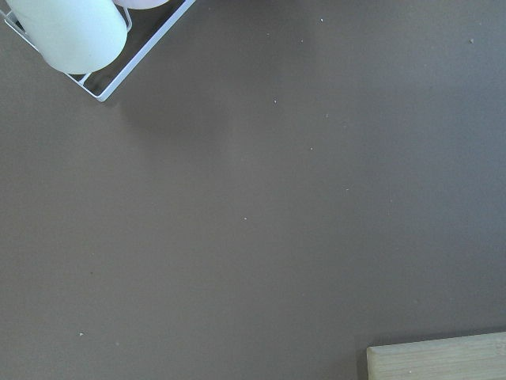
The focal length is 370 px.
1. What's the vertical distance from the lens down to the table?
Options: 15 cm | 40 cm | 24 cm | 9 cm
40 cm
